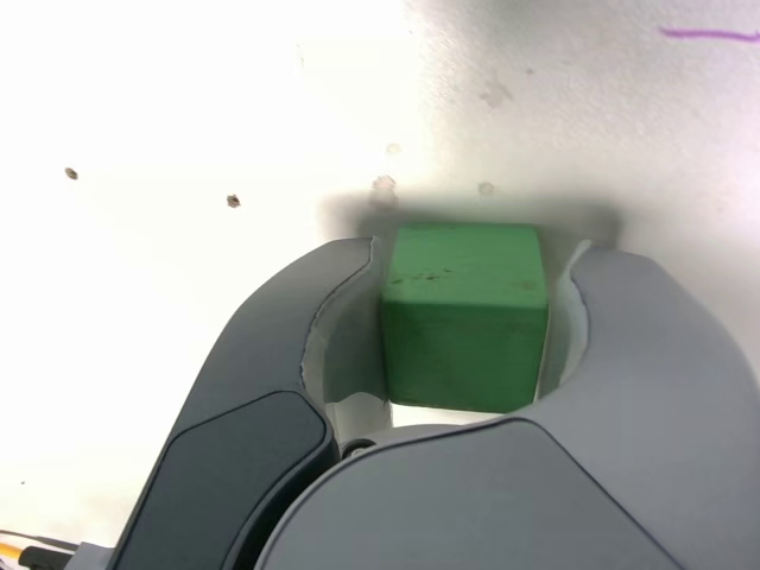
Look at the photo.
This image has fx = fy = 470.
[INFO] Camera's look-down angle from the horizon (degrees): 52
